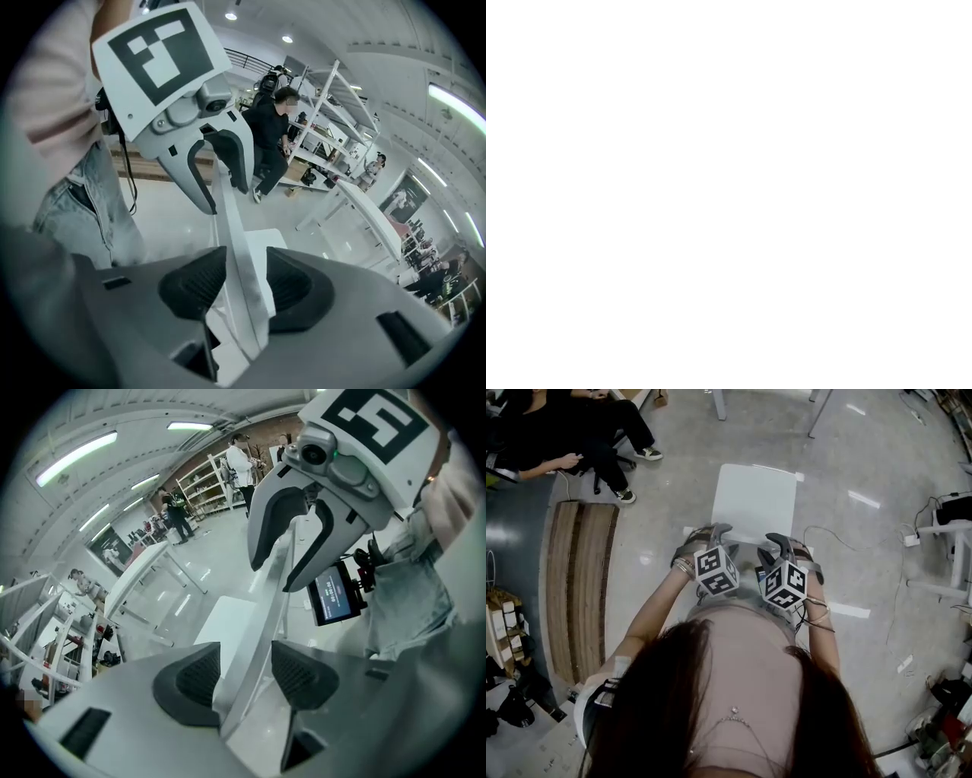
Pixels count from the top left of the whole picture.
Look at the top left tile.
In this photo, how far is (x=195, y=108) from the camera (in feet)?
0.327

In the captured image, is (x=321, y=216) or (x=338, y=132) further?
(x=338, y=132)

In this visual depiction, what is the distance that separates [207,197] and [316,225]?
185.4 cm

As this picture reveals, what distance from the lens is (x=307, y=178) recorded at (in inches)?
74.35

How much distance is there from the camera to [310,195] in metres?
2.096

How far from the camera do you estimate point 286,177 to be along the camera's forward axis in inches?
71.52

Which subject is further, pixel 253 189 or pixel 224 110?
pixel 253 189

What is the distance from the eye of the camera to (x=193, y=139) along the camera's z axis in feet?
0.376

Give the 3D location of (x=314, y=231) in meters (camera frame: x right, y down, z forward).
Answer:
(0.986, 0.581, 1.389)

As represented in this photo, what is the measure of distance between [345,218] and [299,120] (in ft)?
7.079

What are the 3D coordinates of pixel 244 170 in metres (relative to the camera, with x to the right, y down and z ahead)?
(0.000, -0.024, 0.143)

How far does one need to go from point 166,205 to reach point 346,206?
3.706 metres

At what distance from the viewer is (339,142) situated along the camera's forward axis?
164.5 cm

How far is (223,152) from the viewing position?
155 millimetres

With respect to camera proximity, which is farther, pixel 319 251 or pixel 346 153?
pixel 346 153

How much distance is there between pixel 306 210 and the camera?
1697mm

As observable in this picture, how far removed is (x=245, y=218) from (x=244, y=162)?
1.140 metres
